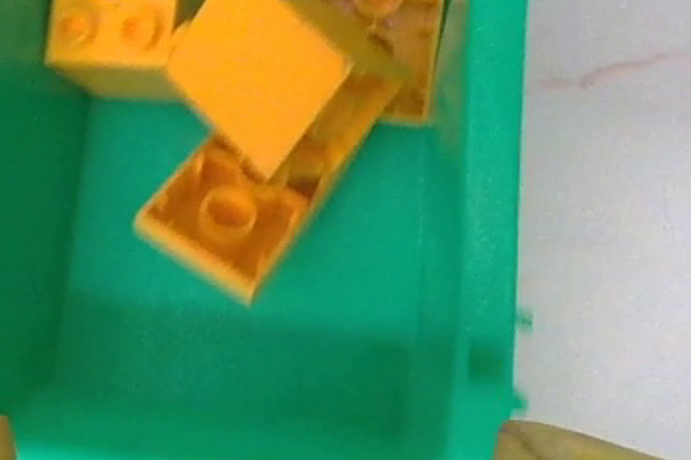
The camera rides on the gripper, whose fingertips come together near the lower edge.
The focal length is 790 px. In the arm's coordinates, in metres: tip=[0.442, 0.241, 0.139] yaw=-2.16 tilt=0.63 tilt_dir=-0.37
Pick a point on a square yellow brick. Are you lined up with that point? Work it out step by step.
Square yellow brick: pixel (263, 68)
Spot straight below the gripper: (322, 367)
Offset right in the image ≈ -0.008 m
Offset up in the image ≈ 0.067 m
Image right, in the arm's axes = (cos(yaw), sin(yaw)) = (cos(-2.16), sin(-2.16)) = (-0.556, -0.831)
Image up, in the arm's axes = (-sin(yaw), cos(yaw)) = (0.831, -0.556)
Move = offset right · image right + offset up · image up = -0.008 · (-0.556, -0.831) + 0.067 · (0.831, -0.556) = (0.060, -0.031) m
New position = tip + move = (0.442, 0.241) + (0.060, -0.031) = (0.502, 0.210) m
Distance to move = √(0.060² + (-0.031)²) = 0.068 m
Lined up (within 0.02 m)? 0.068 ≥ 0.02, so no
